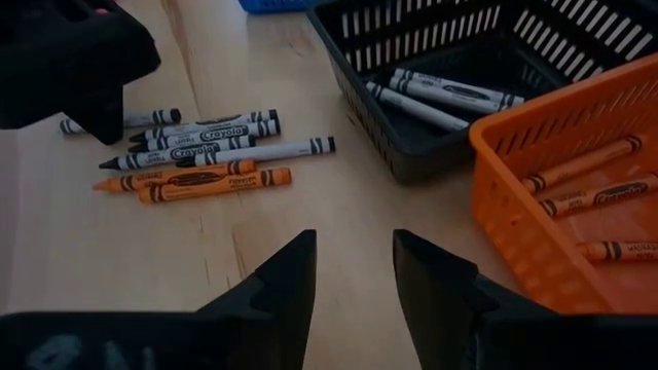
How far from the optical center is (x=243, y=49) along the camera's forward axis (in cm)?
24.9

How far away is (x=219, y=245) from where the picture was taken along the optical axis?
0.170 metres

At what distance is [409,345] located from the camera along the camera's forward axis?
0.141 meters

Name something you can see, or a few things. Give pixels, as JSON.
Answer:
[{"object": "orange mesh tray", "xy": [514, 195]}]

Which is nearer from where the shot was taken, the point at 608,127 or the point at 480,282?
the point at 480,282

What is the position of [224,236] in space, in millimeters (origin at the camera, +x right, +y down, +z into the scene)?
(-55, 25, 172)

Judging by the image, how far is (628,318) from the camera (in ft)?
0.115

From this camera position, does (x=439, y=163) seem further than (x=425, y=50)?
No

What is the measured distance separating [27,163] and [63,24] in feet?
0.447

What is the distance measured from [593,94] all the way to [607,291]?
8.5cm

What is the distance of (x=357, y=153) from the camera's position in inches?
7.61

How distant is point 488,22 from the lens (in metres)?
0.224

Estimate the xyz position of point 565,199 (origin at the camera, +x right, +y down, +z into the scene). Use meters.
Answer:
(0.116, 0.006, 0.164)

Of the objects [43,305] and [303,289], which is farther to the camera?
[43,305]

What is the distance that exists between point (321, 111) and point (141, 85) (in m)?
0.133

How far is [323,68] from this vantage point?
0.233 m

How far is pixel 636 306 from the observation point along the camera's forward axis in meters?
0.141

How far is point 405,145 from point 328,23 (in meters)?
0.096
